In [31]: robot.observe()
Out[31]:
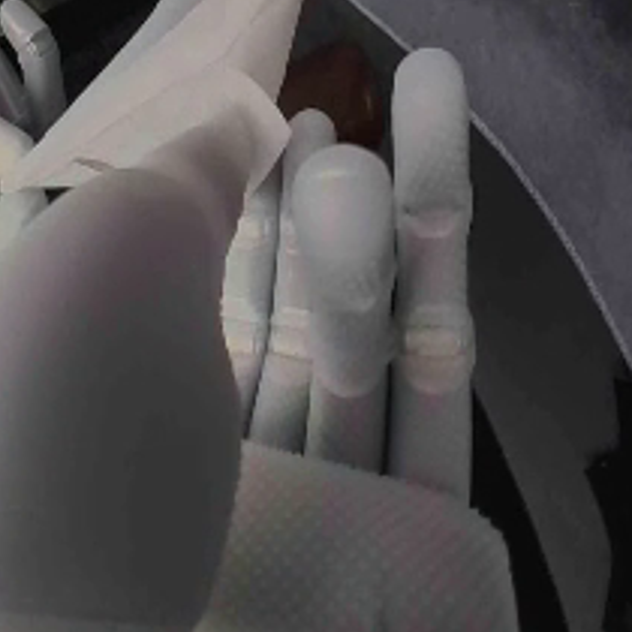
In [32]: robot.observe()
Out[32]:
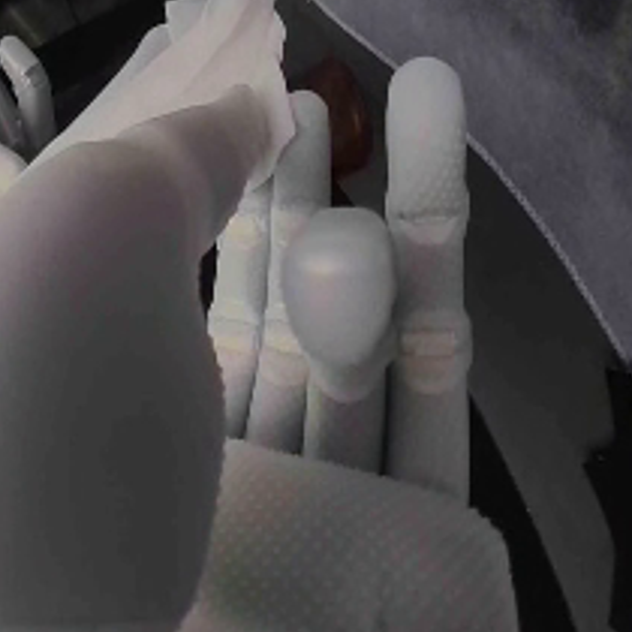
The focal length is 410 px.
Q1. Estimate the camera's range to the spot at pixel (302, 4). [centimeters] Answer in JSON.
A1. {"answer_cm": 32.6}

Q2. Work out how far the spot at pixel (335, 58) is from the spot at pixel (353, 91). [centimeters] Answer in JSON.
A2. {"answer_cm": 3.8}

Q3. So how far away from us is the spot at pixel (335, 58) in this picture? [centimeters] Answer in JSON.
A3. {"answer_cm": 32.0}

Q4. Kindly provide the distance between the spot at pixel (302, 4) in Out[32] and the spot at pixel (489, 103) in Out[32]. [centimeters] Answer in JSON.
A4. {"answer_cm": 21.1}

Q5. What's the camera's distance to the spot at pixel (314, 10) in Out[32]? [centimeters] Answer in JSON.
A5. {"answer_cm": 31.3}

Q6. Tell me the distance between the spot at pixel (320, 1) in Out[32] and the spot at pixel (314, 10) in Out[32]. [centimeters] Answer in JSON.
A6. {"answer_cm": 2.1}

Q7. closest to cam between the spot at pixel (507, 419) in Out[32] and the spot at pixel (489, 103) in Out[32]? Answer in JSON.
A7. {"answer": "spot at pixel (489, 103) in Out[32]"}

